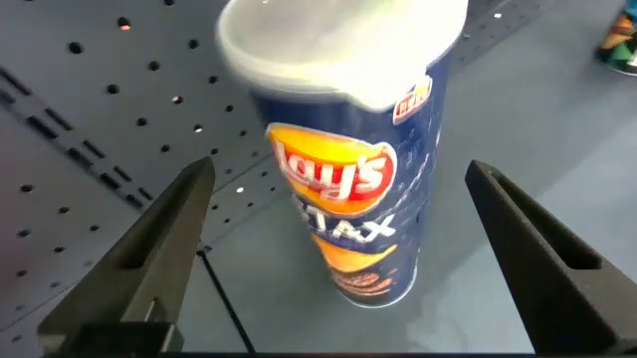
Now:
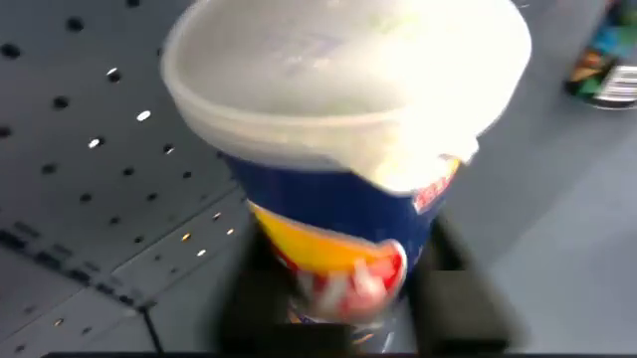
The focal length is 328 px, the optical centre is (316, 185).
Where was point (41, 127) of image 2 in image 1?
[138, 87]
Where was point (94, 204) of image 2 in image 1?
[170, 154]
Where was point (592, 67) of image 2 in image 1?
[625, 33]
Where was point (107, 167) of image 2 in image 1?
[183, 123]
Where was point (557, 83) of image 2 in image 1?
[589, 51]
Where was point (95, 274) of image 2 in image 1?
hidden
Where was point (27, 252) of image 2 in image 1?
[120, 193]
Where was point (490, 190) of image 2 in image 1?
[514, 153]
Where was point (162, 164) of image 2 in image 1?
[224, 123]
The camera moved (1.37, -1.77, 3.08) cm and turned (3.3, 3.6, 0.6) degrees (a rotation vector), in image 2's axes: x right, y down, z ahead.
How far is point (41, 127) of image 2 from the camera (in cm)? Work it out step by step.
Match in image 1: (138, 87)
Lens distortion: small
With the camera's turn undone = (138, 87) rotated by (-3.3, -3.6, -0.6) degrees = (112, 106)
Shift in x = 112 - 41 = 71 px
Pixels from centre = 112 - 316 = -204 px
Depth = (focal length * move right - pixels from centre * move ahead) / shift = (328 * 1.37 - (-204) * 3.08) / 71 = (449.36 - (-628.32)) / 71 = 1077.68 / 71 = 15.2 cm
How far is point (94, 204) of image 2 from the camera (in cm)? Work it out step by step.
Match in image 1: (170, 154)
Lens distortion: small
With the camera's turn undone = (170, 154) rotated by (-3.3, -3.6, -0.6) degrees = (145, 174)
Shift in x = 145 - 94 = 51 px
Pixels from centre = 145 - 316 = -171 px
Depth = (focal length * move right - pixels from centre * move ahead) / shift = (328 * 1.37 - (-171) * 3.08) / 51 = (449.36 - (-526.68)) / 51 = 976.04 / 51 = 19.1 cm
